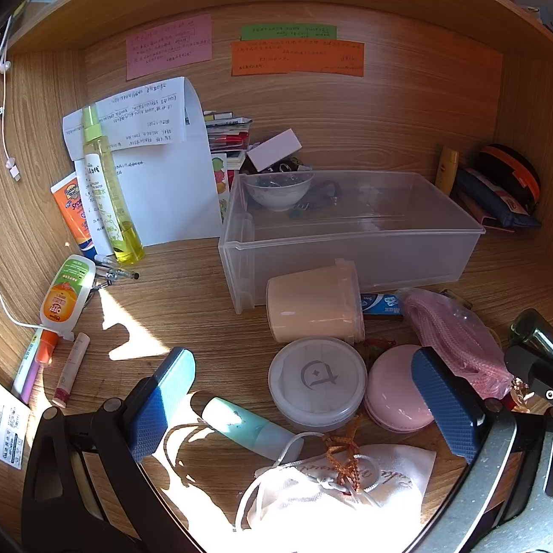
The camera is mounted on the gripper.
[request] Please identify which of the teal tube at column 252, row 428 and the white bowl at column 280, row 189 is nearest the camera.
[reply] teal tube
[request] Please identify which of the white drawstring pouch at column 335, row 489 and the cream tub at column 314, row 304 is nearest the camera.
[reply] white drawstring pouch
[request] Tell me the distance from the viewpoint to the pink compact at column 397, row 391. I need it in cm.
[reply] 14.5
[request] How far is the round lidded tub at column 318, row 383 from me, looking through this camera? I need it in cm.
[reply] 15.7
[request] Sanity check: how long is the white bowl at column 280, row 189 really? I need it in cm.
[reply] 8.0
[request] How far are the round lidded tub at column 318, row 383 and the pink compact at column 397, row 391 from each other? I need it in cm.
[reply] 5.1
